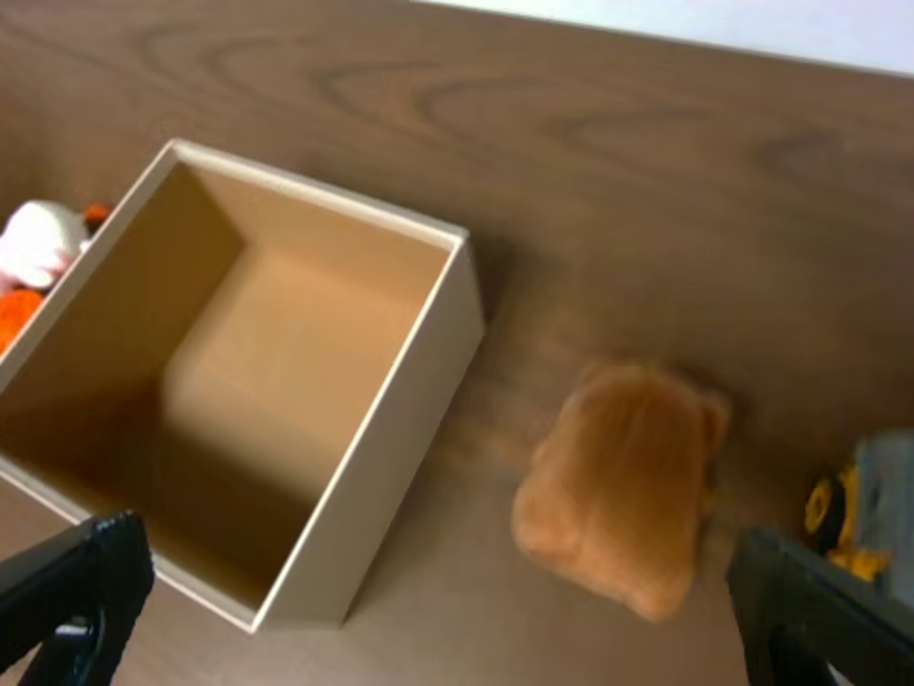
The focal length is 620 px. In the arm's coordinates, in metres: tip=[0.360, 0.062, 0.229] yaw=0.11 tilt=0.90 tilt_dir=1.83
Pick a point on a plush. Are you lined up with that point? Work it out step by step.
Plush: pixel (612, 496)
Where the gripper would land if lowered straight down: (518, 623)
Error right in the picture: about 0.044 m
Error up in the picture: about 0.044 m
Picture right, in the arm's axes = (cos(yaw), sin(yaw)) = (cos(0.11), sin(0.11)) = (0.994, 0.110)
Picture up, in the arm's axes = (-sin(yaw), cos(yaw)) = (-0.110, 0.994)
Move = error right * picture right + error up * picture up = 0.044 * (0.994, 0.110) + 0.044 * (-0.110, 0.994) = (0.039, 0.049) m
Goal = tip + move = (0.360, 0.062) + (0.039, 0.049) = (0.399, 0.111) m
Length of the move = sqrt(0.039^2 + 0.049^2) = 0.063 m
Lined up (within 0.02 m)? 0.063 >= 0.02, so no
